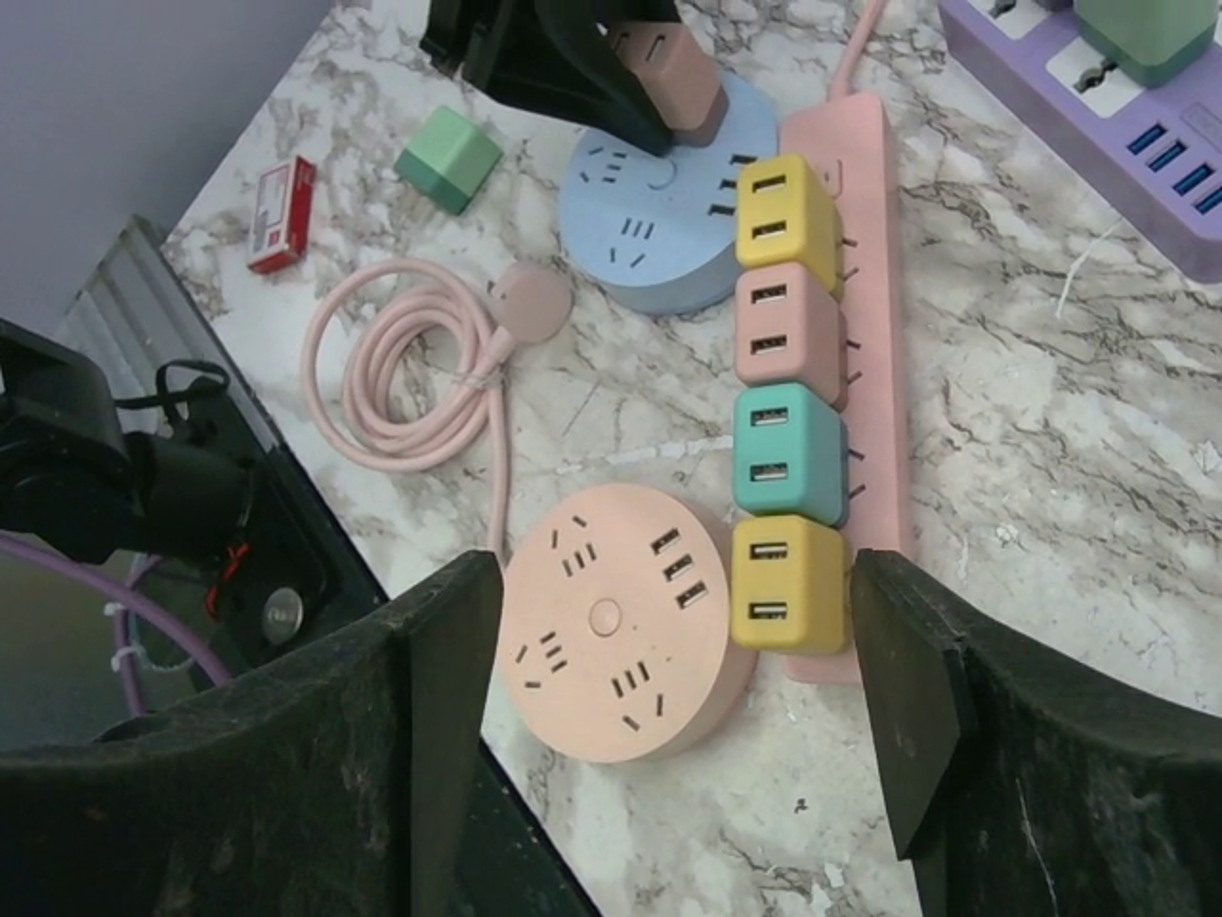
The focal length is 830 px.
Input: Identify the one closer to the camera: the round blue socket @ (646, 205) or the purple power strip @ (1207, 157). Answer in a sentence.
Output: Between the purple power strip @ (1207, 157) and the round blue socket @ (646, 205), the nearer to the camera turns out to be the purple power strip.
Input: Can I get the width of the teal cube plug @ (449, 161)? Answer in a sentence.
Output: The real width of the teal cube plug @ (449, 161) is roughly 1.7 inches.
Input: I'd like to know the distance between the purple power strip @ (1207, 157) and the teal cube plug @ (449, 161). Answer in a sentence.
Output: The 3D distance between the purple power strip @ (1207, 157) and the teal cube plug @ (449, 161) comes to 13.8 inches.
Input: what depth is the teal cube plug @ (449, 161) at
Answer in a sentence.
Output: The teal cube plug @ (449, 161) lies at roughly 17.1 inches from the camera.
